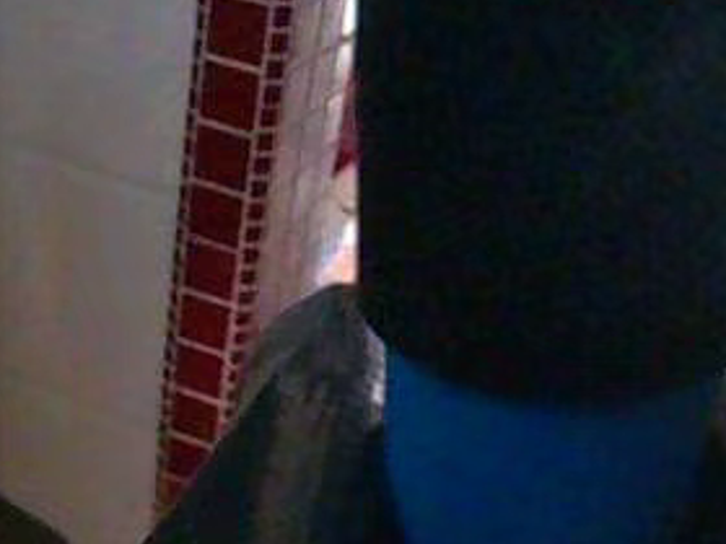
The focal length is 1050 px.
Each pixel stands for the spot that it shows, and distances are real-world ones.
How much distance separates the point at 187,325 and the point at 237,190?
131 mm

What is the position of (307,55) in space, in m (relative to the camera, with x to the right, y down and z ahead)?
(-0.040, -0.157, 0.773)

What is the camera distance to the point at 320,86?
82.2 centimetres

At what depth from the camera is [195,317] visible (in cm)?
84.3

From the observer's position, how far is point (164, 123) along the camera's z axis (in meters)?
0.790

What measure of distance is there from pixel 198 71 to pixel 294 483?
0.723 meters

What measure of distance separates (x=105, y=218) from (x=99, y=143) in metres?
0.063

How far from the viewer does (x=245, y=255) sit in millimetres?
802

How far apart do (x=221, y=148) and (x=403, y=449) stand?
726 mm

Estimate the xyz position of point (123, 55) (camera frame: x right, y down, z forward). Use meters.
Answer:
(-0.174, -0.158, 0.782)

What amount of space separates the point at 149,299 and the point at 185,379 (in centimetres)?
7.3

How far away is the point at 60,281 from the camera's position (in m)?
0.893

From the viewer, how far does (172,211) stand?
818 millimetres

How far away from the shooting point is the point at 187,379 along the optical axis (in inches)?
34.45

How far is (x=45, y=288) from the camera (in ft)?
2.970

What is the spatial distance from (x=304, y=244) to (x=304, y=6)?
237 millimetres

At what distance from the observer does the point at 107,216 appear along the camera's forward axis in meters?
0.848

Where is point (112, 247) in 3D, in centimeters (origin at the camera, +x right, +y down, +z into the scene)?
(-20.0, -2.0, 85.7)
